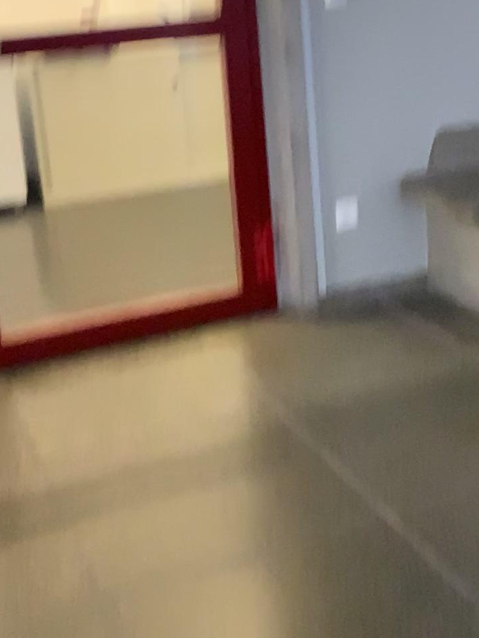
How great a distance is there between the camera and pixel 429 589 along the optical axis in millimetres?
2290

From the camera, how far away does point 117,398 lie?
10.8ft

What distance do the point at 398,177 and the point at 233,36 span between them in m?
0.81

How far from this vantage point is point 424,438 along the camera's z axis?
290cm

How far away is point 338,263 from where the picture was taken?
395cm

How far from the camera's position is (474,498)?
102 inches

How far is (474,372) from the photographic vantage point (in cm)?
327

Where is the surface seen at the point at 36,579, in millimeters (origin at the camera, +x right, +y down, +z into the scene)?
(-438, 560, 2457)

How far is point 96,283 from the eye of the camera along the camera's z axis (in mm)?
4380

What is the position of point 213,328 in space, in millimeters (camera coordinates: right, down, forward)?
(-91, 29, 3785)

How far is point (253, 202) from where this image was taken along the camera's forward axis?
12.5 feet

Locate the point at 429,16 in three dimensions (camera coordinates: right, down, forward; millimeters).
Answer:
(684, -1088, 3753)

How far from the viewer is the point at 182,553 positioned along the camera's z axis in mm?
2499
